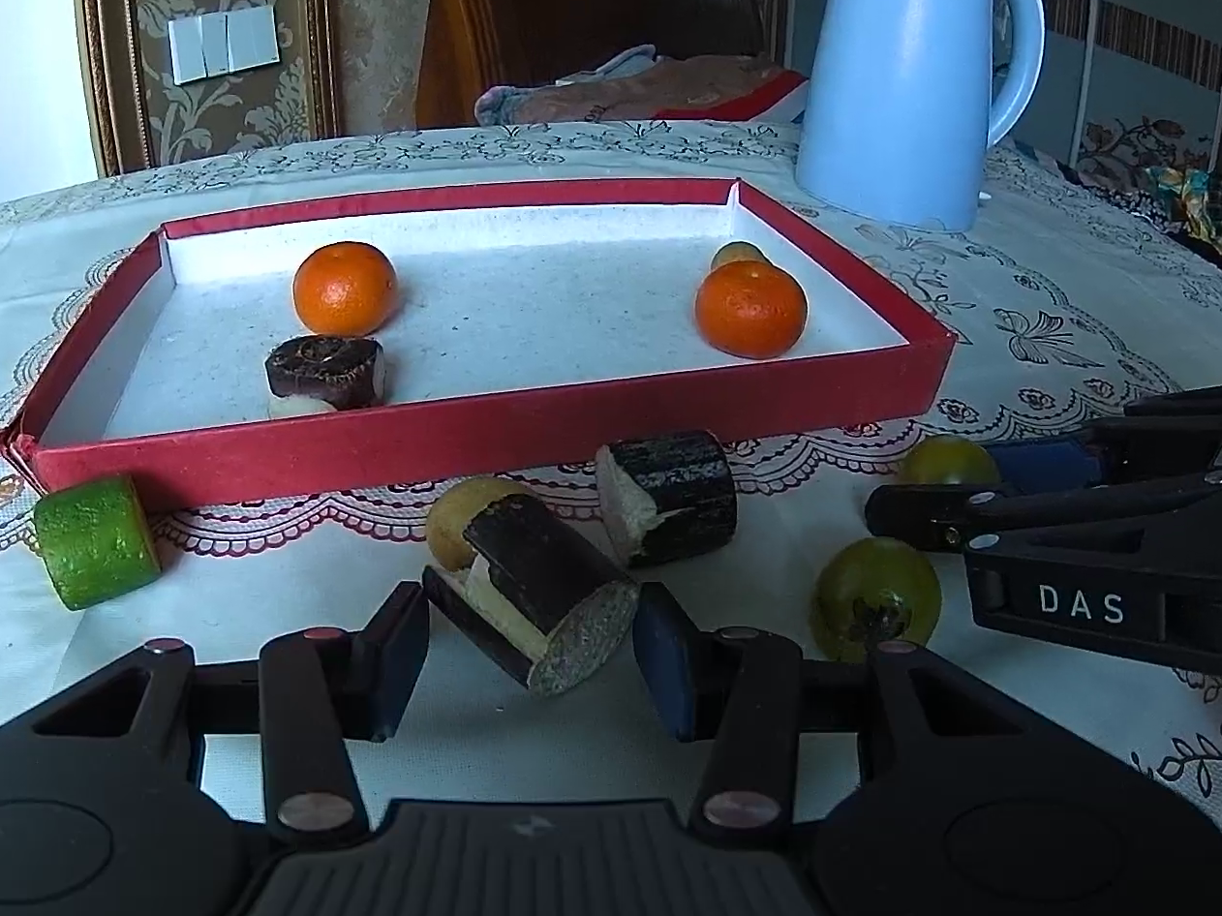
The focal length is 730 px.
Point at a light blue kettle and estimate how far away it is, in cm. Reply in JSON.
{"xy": [901, 123], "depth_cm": 42.1}
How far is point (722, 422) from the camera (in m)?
0.23
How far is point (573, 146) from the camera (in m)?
0.57
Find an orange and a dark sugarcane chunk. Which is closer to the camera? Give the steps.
Orange: at (347, 285), depth ~ 27.4 cm
Dark sugarcane chunk: at (664, 490), depth ~ 17.5 cm
Comparison: 17.5 < 27.4
Closer: dark sugarcane chunk
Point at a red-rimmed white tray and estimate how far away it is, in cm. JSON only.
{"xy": [540, 337], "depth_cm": 29.1}
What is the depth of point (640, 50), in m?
1.57
